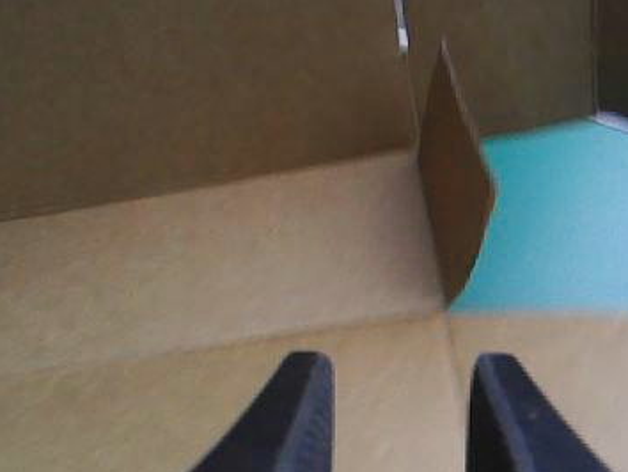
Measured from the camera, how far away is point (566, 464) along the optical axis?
0.09 metres

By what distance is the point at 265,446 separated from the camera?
93 millimetres

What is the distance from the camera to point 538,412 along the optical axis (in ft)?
0.33

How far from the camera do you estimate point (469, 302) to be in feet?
1.73

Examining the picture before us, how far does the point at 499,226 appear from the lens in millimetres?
592

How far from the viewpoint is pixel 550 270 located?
0.55 metres

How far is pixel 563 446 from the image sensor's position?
93 millimetres

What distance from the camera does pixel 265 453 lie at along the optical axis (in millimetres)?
92

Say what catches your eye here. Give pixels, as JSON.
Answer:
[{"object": "box", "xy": [128, 68]}]
